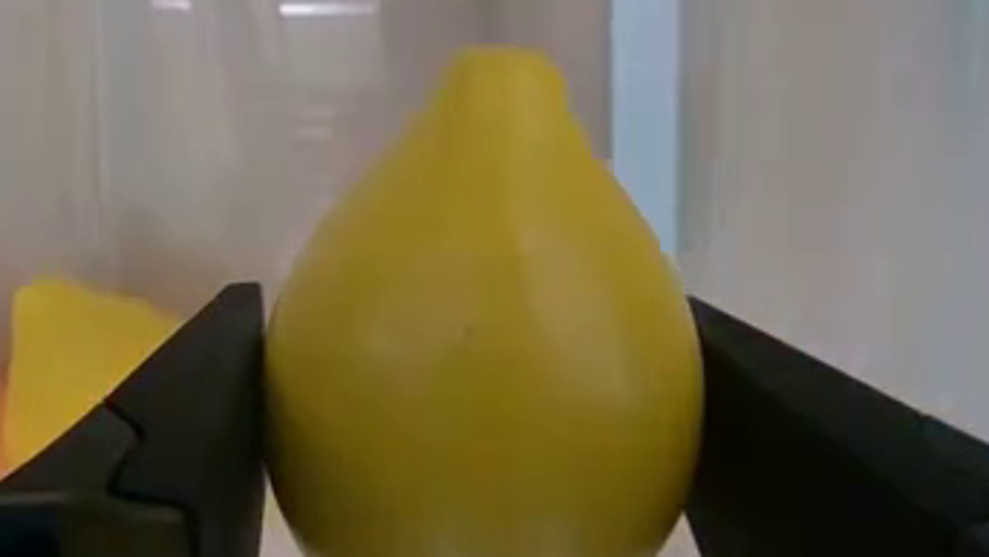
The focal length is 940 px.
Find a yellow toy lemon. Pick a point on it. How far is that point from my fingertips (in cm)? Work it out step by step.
Where the fingertips would meet: pixel (468, 339), depth ~ 10.9 cm
Yellow toy lemon: pixel (482, 333), depth ~ 8.0 cm
Forward = object depth - fingertip depth = 8.0 - 10.9 = -2.9 cm
Right of the fingertips ~ -0.2 cm
Down from the fingertips ~ -0.5 cm
Distance = sqrt(forward**2 + right**2 + down**2) = sqrt((-2.9)**2 + (-0.2)**2 + (-0.5)**2) = 2.9 cm
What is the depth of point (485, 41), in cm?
17.7
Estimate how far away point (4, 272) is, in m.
0.195
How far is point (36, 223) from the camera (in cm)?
19.3
